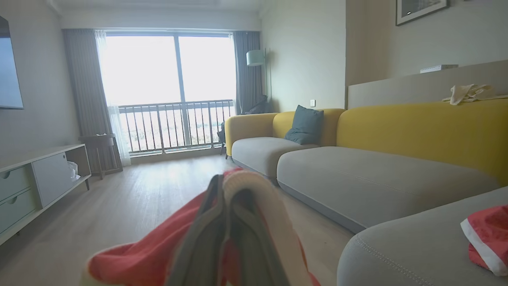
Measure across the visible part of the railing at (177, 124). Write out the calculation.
True span ~ 73.5 cm
Endpoints: (176, 103), (179, 149)
Span in the image = sqrt((179 - 176)**2 + (149 - 103)**2) = 46 px
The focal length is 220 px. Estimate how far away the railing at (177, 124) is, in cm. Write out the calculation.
Distance from the camera = focal length * true span / span in the image = 220 * 73.5 / 46 = 351.5 cm
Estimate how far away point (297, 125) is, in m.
2.182
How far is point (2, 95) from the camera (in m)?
1.448
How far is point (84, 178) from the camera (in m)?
2.100
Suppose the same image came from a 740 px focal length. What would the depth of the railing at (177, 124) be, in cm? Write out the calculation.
Distance from the camera = focal length * true span / span in the image = 740 * 73.5 / 46 = 1182.4 cm
